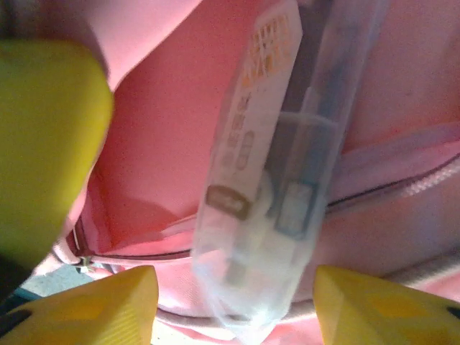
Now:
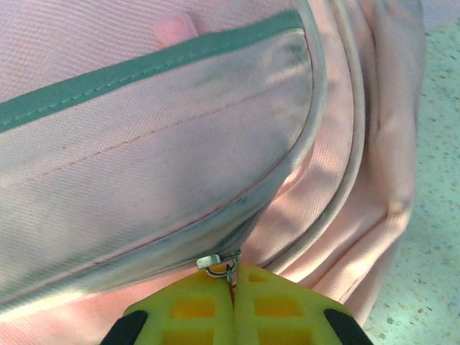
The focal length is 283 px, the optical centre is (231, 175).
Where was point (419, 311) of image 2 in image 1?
out of view
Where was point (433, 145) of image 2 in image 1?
out of view
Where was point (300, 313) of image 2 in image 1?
on the gripper
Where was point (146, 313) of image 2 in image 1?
on the gripper
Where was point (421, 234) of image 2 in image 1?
out of view
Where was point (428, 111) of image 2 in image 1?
out of view
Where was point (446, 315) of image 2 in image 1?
out of view
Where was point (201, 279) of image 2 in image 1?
on the gripper
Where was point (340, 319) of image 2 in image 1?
on the gripper
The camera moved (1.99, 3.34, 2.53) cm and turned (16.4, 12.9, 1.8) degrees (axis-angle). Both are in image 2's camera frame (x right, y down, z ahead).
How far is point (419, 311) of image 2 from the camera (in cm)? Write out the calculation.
Same point in image 1: out of view, so can't triangulate
Estimated depth ≈ 16.4 cm
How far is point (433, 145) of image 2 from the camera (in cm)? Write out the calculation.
Same point in image 1: out of view, so can't triangulate
Estimated depth ≈ 17.4 cm
